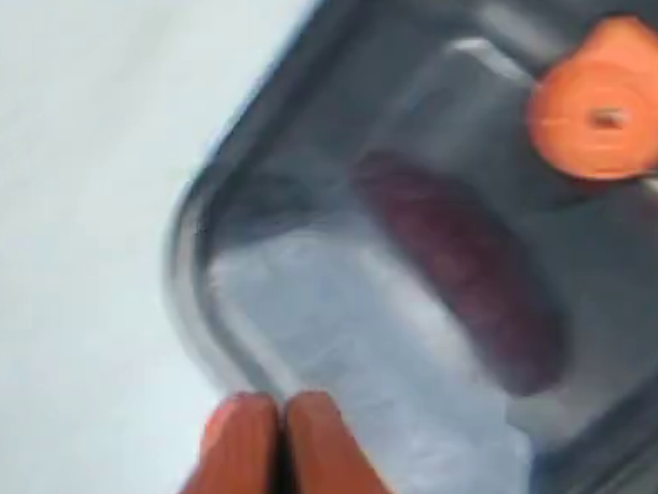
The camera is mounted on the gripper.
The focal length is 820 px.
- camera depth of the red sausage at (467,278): 11.4 inches.
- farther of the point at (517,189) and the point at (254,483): The point at (517,189).
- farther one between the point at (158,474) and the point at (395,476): The point at (158,474).
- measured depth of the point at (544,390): 10.9 inches.
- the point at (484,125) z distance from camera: 11.5 inches.
